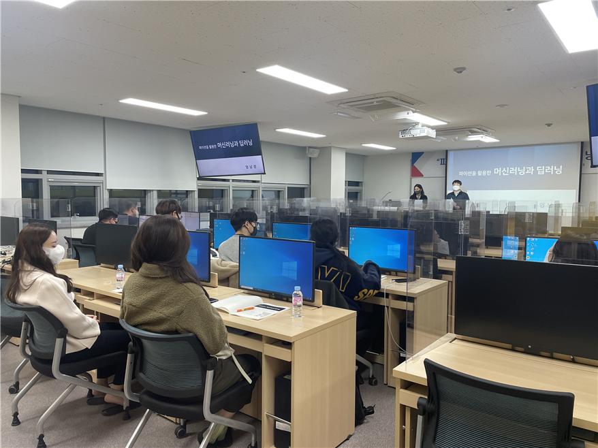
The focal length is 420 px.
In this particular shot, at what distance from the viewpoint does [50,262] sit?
7.86ft

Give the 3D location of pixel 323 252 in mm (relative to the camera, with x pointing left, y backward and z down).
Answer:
(-169, -2855, 197)

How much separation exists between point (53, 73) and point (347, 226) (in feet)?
12.3

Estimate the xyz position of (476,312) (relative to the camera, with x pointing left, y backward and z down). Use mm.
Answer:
(-782, -1852, 392)

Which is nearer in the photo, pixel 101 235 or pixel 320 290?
pixel 320 290

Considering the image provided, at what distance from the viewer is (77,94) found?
5086mm

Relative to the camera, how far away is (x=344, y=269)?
9.38 ft

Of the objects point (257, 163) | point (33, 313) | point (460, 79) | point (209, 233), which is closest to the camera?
point (33, 313)

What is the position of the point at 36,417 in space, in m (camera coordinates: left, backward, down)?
(1.66, -2.65, 1.22)

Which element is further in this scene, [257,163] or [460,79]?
[257,163]

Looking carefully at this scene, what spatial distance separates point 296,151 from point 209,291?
7985 mm

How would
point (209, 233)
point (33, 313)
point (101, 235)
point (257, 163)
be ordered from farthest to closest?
point (257, 163), point (101, 235), point (209, 233), point (33, 313)

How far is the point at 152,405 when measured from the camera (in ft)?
6.26

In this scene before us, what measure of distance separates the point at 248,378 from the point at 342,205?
5106 millimetres

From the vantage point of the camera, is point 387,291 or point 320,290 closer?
point 320,290

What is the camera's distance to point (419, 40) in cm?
328

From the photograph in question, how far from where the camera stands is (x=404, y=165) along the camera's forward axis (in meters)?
12.2

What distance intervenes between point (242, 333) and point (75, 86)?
3942mm

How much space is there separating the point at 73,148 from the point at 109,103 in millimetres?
1278

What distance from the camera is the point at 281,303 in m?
2.56

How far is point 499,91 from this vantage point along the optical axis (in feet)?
16.1

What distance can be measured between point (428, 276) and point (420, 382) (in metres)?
1.34

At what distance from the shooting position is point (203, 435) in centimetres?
235
